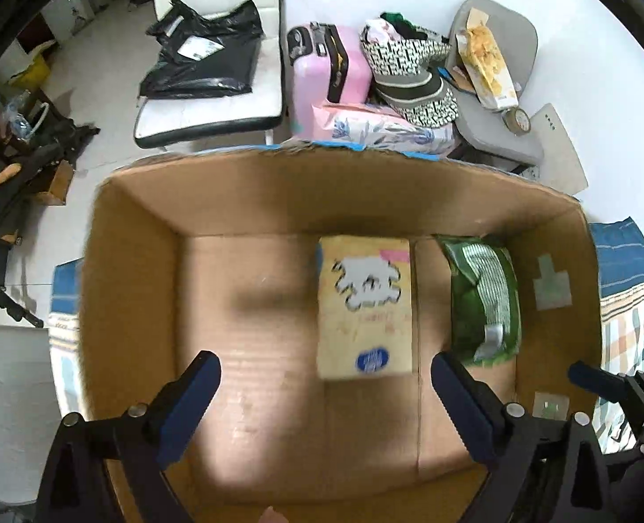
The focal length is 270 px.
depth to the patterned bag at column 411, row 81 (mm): 574
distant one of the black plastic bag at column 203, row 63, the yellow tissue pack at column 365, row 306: black plastic bag
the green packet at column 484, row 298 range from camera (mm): 175
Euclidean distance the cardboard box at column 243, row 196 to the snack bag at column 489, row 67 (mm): 928
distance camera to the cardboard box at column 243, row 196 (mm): 146
